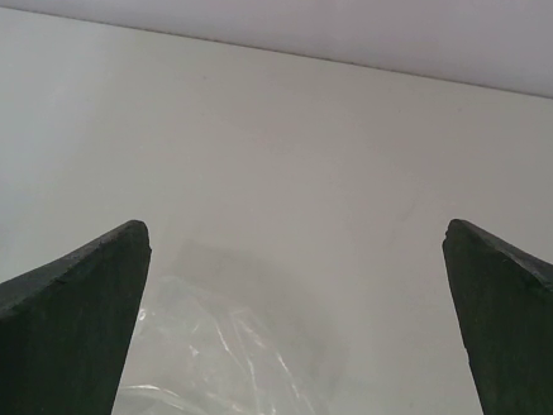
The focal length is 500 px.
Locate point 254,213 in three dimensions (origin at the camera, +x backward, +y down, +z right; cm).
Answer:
(-58.1, 0.6, -2.4)

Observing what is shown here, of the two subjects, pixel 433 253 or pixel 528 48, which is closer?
pixel 433 253

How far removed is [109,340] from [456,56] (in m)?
0.659

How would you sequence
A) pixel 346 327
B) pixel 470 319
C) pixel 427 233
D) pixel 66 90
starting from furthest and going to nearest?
pixel 66 90 > pixel 427 233 > pixel 346 327 > pixel 470 319

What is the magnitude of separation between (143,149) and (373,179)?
0.943ft

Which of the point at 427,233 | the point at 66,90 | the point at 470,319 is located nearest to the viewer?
the point at 470,319

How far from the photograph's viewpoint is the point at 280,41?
69.7 centimetres

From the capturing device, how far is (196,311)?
1.729ft

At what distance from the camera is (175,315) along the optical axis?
525mm

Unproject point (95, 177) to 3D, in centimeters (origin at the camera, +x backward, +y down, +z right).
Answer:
(-59.6, -3.6, -21.4)

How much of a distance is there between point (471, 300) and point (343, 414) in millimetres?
401

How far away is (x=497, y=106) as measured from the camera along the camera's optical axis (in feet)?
2.210

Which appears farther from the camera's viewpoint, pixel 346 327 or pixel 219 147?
pixel 219 147

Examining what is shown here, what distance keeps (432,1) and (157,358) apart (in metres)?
0.520

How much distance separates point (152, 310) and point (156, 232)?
0.089 meters

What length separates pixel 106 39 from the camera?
2.295ft

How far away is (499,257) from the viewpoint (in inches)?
4.28

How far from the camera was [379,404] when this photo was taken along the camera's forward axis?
0.491 meters

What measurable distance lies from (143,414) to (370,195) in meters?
0.337

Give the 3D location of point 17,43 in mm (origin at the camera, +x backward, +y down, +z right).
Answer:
(-690, -229, -362)

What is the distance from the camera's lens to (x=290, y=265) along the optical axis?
1.817ft

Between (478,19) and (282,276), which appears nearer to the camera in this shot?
(282,276)

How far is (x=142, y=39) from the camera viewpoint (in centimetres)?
70.2
